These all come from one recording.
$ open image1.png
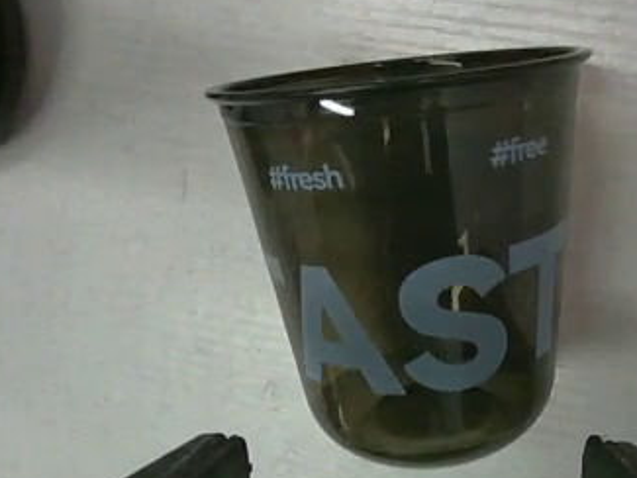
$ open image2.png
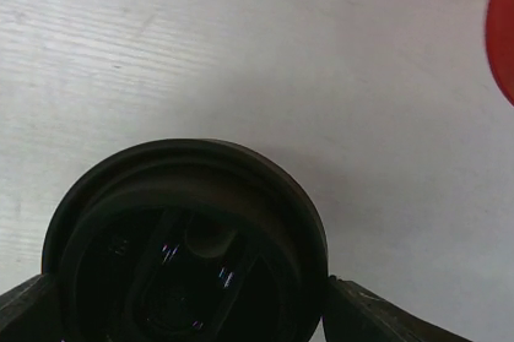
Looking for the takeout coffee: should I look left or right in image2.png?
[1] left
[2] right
1

